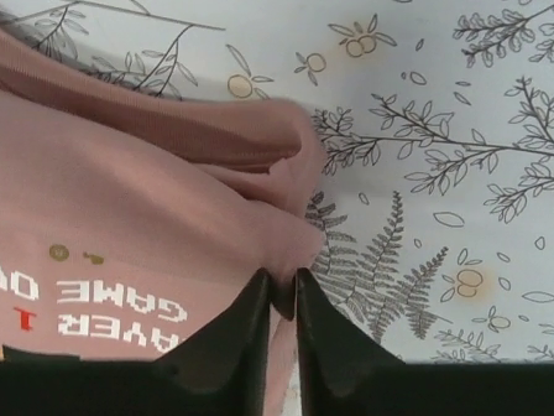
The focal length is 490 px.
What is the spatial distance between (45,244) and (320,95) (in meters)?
0.12

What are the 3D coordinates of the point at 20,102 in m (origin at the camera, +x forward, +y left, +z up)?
(0.161, 0.084, 0.035)

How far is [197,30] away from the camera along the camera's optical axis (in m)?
0.15

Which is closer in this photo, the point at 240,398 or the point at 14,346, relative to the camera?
the point at 240,398

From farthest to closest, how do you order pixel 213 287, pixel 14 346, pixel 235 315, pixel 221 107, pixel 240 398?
1. pixel 14 346
2. pixel 213 287
3. pixel 221 107
4. pixel 235 315
5. pixel 240 398

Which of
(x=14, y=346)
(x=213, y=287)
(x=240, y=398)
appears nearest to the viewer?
(x=240, y=398)

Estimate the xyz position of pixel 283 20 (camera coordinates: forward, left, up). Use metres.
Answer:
(0.144, -0.002, 0.055)

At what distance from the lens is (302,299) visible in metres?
0.12

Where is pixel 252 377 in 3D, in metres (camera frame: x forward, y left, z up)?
(0.093, 0.005, -0.032)

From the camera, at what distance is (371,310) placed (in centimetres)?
19.9

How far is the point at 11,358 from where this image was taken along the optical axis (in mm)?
223

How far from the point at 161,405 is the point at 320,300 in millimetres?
74

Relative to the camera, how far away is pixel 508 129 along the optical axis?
141mm

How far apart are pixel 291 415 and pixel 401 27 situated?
209 mm

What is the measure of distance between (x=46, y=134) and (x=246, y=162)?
6.5 cm

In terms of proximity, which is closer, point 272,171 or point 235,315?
point 235,315

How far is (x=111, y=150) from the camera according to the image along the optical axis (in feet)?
0.50

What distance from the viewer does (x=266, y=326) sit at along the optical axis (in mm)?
132

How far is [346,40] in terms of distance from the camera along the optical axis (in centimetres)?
14.1

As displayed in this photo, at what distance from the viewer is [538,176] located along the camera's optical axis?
0.478 feet

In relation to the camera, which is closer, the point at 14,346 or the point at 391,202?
the point at 391,202
